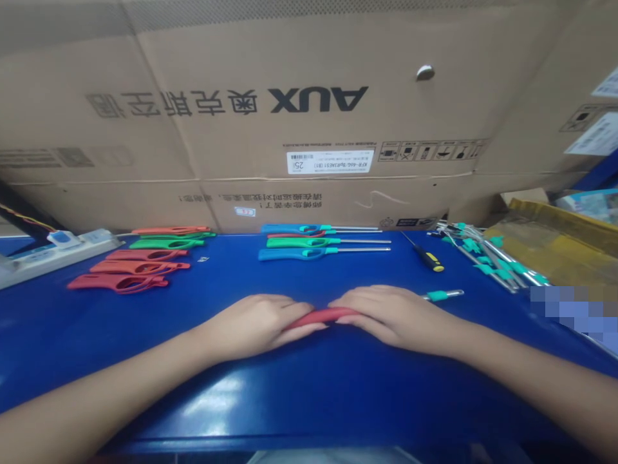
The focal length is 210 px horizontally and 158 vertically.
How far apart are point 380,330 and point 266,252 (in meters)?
0.251

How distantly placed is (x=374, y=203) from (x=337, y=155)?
0.155 meters

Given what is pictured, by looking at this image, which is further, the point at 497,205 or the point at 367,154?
the point at 497,205

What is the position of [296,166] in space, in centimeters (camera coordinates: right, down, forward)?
(-2.3, -15.1, 36.1)

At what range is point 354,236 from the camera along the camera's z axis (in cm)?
48.0

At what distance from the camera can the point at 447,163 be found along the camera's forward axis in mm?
373

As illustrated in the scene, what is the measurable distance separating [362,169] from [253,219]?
0.860ft

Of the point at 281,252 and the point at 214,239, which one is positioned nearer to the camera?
the point at 281,252

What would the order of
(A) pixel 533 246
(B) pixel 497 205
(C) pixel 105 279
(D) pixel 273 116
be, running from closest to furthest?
(D) pixel 273 116
(C) pixel 105 279
(A) pixel 533 246
(B) pixel 497 205

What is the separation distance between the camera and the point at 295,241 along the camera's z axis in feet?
1.439

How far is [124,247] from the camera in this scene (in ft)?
1.401

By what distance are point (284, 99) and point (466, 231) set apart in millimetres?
480

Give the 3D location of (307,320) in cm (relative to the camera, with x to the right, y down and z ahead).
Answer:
(-0.2, 13.5, 23.9)

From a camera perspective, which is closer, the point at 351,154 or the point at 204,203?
the point at 351,154

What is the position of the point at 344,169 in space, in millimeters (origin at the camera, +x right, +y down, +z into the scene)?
(63, -146, 367)

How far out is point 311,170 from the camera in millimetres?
366

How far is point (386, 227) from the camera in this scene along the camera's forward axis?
0.490 m

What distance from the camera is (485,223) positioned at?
1.736ft

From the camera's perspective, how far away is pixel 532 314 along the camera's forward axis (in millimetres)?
341

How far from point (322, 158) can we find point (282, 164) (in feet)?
0.225

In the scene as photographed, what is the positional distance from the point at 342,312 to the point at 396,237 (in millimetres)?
301

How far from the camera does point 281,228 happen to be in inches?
17.73

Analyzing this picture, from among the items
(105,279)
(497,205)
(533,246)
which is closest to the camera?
(105,279)
